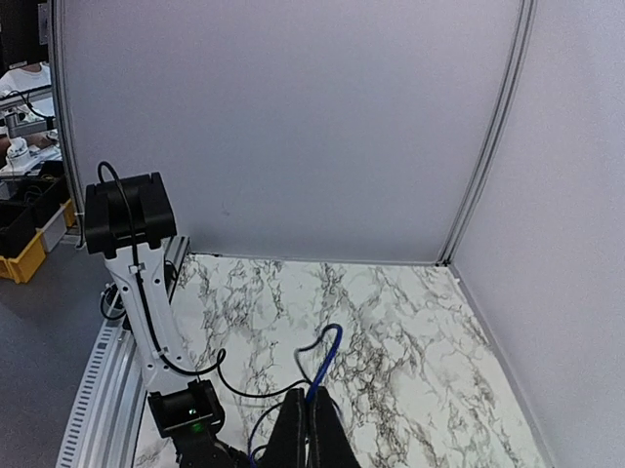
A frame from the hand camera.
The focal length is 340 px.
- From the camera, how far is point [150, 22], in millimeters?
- Point [150, 22] sits about 544 millimeters away.
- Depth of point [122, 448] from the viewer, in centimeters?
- It's about 39.2 centimeters away.
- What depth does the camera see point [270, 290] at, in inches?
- Somewhere near 28.9 inches.
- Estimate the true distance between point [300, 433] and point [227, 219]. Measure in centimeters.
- Just about 78.5 centimeters.
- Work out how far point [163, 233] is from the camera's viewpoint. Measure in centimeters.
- 30.5 centimeters or so.
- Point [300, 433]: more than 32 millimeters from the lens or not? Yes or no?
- Yes
